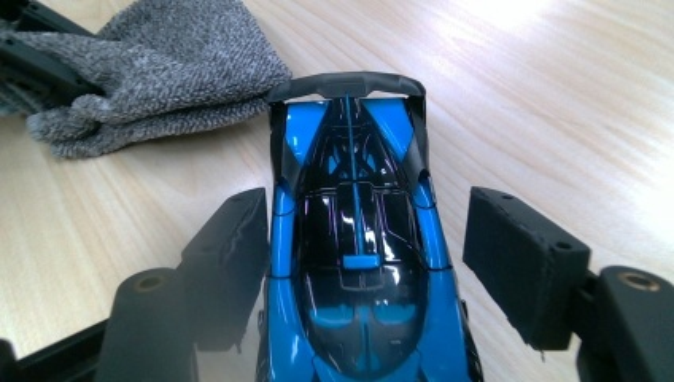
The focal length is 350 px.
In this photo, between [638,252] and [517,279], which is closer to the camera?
[517,279]

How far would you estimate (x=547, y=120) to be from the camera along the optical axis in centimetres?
18.3

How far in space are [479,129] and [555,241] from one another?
4.81 inches

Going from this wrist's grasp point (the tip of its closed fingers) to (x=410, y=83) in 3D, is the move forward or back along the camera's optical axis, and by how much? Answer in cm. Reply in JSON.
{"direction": "forward", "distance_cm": 3.7}

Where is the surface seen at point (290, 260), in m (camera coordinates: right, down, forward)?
(-0.015, 0.022, 0.109)

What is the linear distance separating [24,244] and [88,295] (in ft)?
0.138

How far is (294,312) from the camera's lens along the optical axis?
107 mm

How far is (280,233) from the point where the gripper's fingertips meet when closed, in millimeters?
31

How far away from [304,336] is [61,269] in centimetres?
11.1

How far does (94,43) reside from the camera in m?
0.171

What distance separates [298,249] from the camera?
0.109 metres

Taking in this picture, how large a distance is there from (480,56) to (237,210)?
190 millimetres

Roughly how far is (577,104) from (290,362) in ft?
0.645

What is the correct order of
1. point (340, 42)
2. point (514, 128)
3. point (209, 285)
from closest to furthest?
point (209, 285) < point (514, 128) < point (340, 42)

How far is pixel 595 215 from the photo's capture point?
152 millimetres

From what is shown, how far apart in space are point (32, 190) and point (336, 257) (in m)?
0.154

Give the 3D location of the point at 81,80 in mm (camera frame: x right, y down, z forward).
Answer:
(-124, -54, 167)

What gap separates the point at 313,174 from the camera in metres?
0.128

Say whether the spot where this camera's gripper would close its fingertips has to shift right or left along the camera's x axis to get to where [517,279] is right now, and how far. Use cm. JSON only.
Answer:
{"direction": "right", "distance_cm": 3.2}

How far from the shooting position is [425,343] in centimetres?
10.1

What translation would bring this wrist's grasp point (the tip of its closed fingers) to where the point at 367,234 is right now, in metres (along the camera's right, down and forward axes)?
(0.001, 0.008, 0.000)

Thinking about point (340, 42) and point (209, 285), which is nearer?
point (209, 285)

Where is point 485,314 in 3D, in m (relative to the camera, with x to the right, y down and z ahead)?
(0.057, 0.047, 0.131)

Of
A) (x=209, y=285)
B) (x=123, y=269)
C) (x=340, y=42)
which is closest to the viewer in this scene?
(x=209, y=285)

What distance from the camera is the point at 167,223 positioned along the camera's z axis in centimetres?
15.2

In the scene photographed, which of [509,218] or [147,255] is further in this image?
[147,255]

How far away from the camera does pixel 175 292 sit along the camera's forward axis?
0.060 meters
